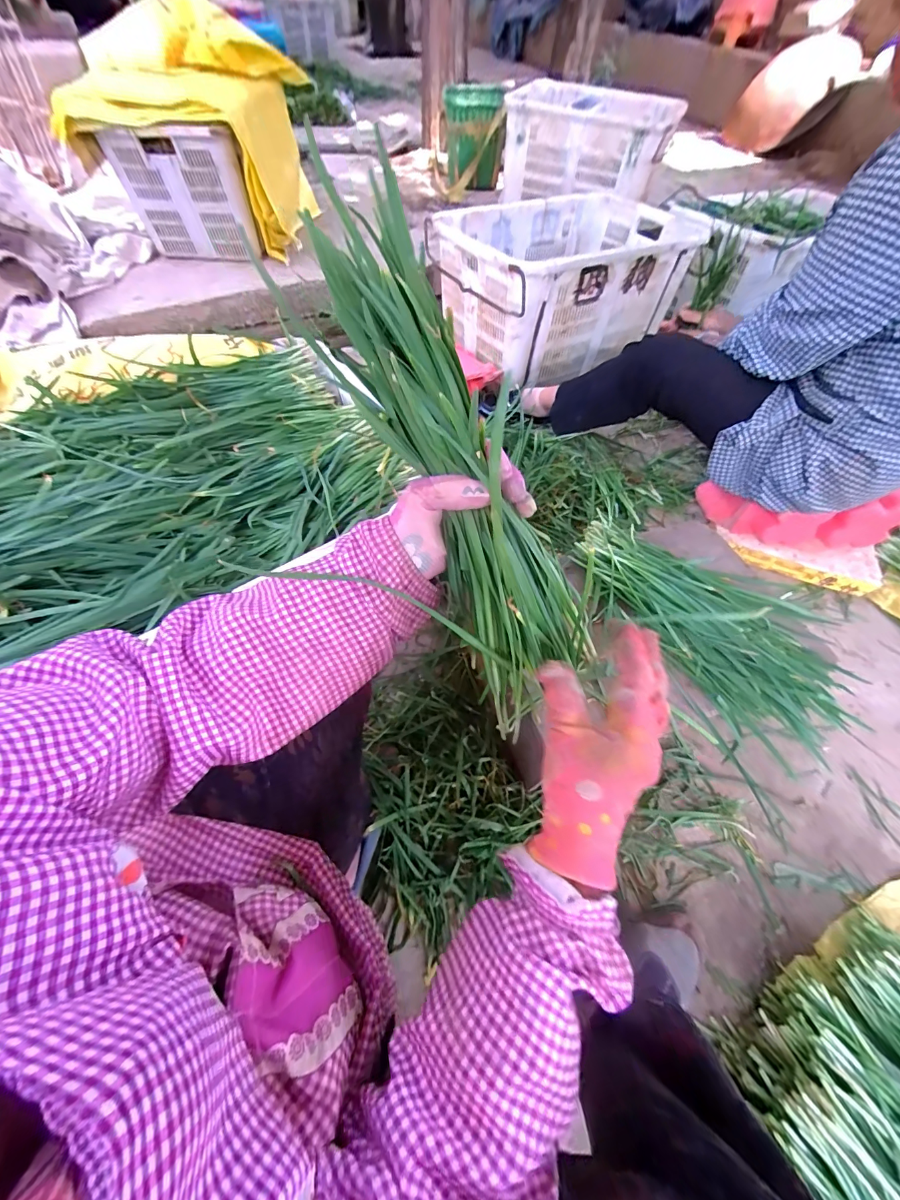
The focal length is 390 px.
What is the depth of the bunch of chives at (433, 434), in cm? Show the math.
Edge pixels: (311, 132), (555, 660)
Physical size ~ 43.4 cm
Size in pixels = sqrt((555 - 311)**2 + (660 - 132)**2) = 582 px
Depth = focal length * physical size / size in pixels = 390 * 43.4 / 582 = 29.1 cm
